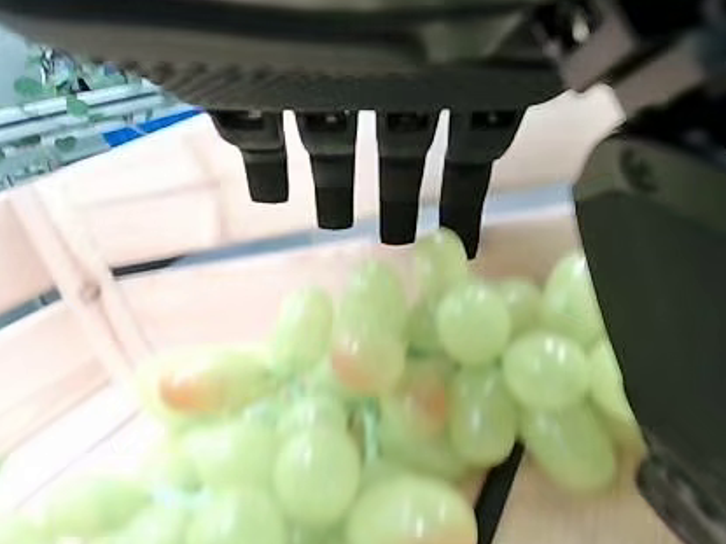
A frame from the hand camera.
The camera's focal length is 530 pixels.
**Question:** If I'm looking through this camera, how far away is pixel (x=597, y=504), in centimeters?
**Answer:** 15.0 centimeters

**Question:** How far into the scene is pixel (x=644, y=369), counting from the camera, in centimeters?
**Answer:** 8.1 centimeters

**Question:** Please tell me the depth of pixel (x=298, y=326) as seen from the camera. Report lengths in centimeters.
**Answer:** 15.0 centimeters

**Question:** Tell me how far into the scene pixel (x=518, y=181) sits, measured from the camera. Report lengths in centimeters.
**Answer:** 18.1 centimeters

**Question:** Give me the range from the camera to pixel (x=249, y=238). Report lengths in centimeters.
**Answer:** 25.6 centimeters

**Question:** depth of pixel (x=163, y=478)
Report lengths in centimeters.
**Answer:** 12.5 centimeters

